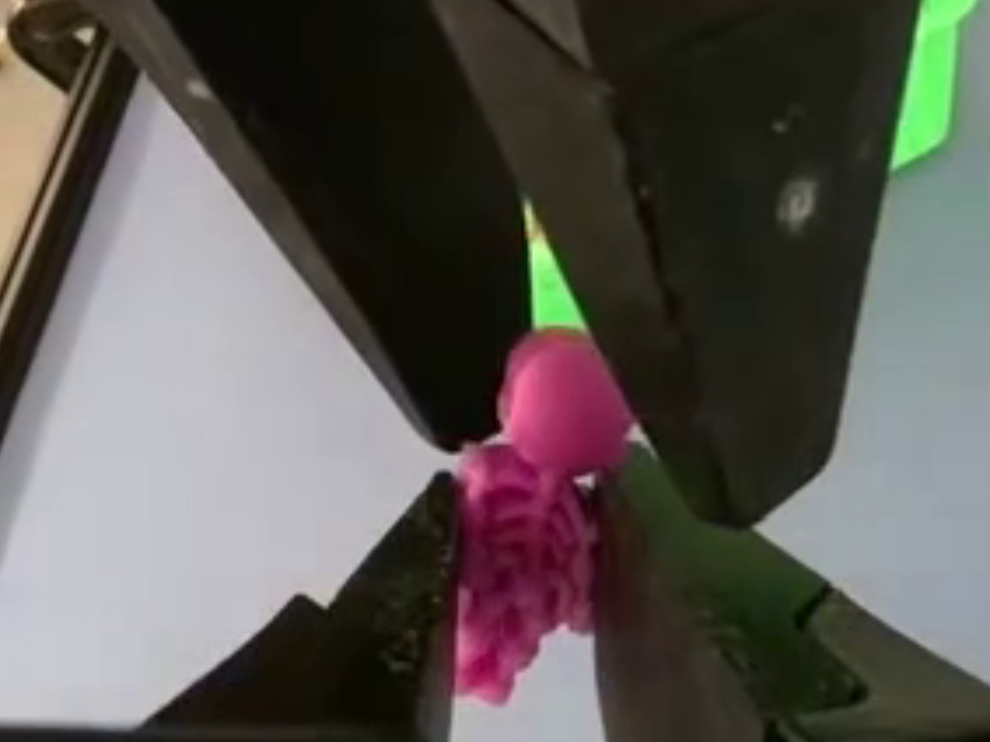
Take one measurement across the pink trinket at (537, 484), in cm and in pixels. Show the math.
Real size ≈ 3.5 cm
Edges: (490, 704), (570, 332)
Apparent size = sqrt((570 - 490)^2 + (704 - 332)^2) = 381 px
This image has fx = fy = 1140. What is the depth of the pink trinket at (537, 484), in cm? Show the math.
Depth = focal length * real size / apparent size = 1140 * 3.5 / 381 = 10.5 cm
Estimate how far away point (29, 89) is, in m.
2.536
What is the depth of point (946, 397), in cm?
24.7
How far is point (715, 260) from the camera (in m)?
0.067
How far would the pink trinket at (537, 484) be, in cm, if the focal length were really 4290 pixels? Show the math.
Depth = focal length * real size / apparent size = 4290 * 3.5 / 381 = 39.4 cm
